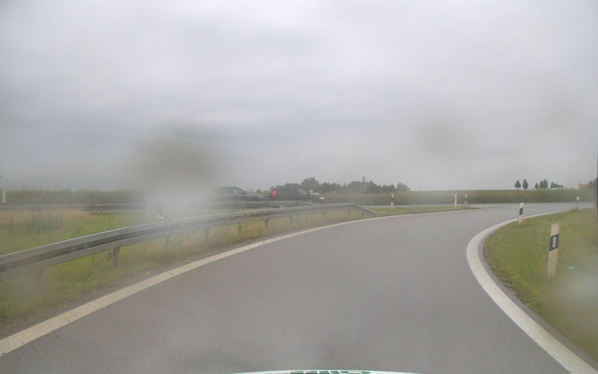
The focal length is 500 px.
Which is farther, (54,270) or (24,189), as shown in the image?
(24,189)

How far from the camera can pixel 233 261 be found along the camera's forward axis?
969 centimetres

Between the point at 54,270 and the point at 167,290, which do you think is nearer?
the point at 167,290

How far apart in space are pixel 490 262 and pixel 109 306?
26.4ft

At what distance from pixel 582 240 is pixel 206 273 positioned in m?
10.5

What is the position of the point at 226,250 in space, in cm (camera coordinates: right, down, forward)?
(-177, 144, 1147)

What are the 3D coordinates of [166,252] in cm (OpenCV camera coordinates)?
(-272, 130, 999)

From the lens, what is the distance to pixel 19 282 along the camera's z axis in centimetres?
735

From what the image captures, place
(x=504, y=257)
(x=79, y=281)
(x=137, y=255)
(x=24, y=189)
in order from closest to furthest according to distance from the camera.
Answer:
(x=79, y=281) → (x=137, y=255) → (x=504, y=257) → (x=24, y=189)

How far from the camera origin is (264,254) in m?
11.0

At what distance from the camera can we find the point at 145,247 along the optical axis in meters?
10.5

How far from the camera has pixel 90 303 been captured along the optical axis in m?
6.22

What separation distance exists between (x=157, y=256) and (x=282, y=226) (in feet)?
25.0

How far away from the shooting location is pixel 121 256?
8.88m

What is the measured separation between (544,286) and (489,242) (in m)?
6.56

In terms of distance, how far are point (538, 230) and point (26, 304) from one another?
55.1 ft

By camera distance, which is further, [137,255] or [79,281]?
[137,255]

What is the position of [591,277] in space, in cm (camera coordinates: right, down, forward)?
(510, 159, 893)

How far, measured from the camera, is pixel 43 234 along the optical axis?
13075 mm

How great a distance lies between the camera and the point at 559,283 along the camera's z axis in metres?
8.19

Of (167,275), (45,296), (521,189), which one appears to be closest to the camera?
(45,296)

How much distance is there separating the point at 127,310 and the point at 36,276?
2725 mm

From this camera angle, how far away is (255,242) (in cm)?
1283
